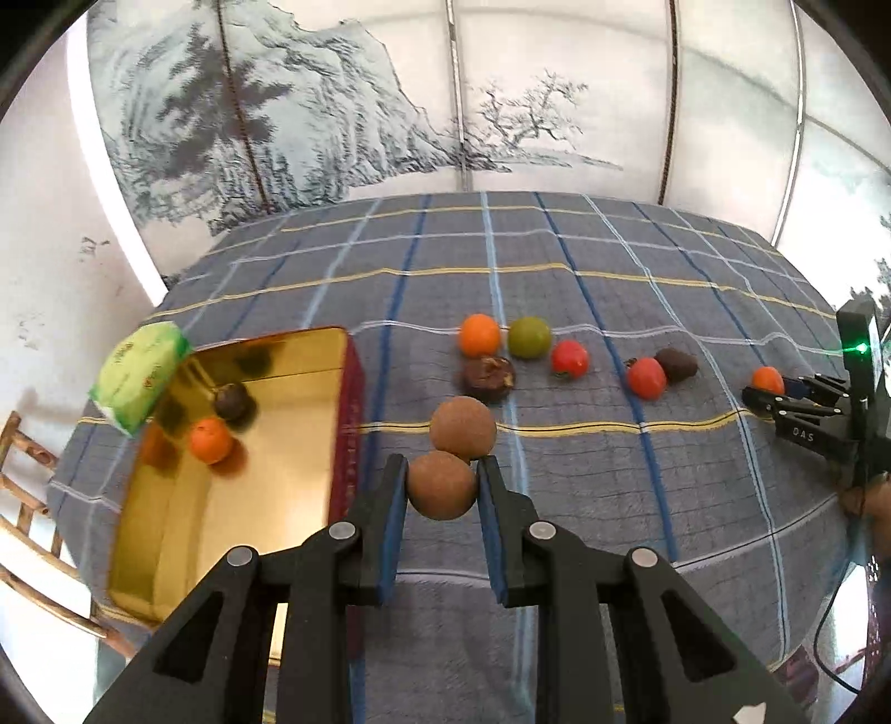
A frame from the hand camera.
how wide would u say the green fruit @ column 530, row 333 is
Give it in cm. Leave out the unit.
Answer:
3.5
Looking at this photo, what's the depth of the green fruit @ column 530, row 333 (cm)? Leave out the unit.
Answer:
26.6
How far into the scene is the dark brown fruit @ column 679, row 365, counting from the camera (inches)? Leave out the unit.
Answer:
9.4
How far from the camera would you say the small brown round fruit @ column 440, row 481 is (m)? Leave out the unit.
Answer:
0.103
